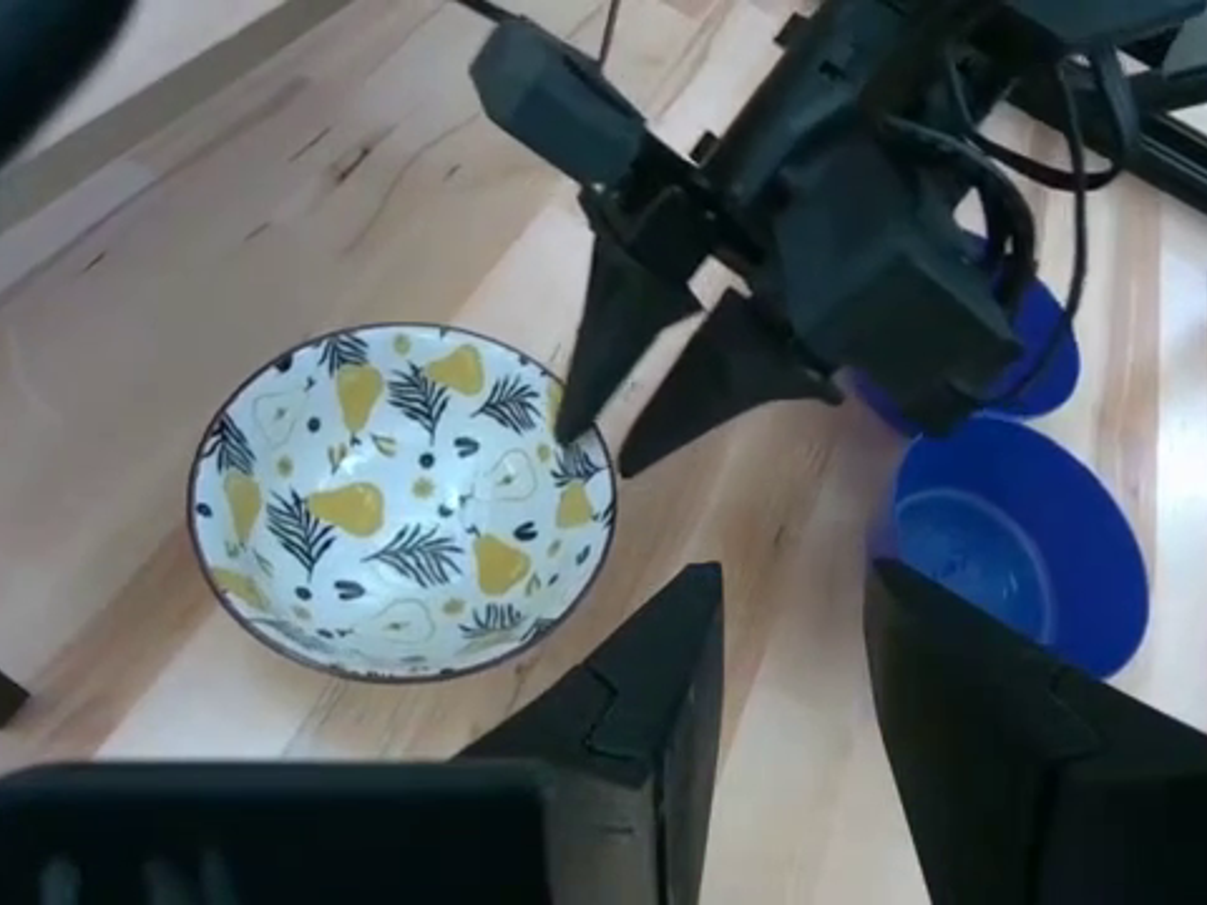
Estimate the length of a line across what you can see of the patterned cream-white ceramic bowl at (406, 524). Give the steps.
True size ≈ 12.1 cm
Edges: (192, 502), (614, 502)
Size in pixels = 614 - 192 = 422 px
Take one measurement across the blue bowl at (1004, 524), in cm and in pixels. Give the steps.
True size ≈ 11.9 cm
Edges: (901, 463), (1147, 599)
Size in pixels = √((1147 - 901)² + (599 - 463)²) = 281 px
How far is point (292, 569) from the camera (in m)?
0.261
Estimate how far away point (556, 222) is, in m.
0.400
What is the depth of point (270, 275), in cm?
33.2
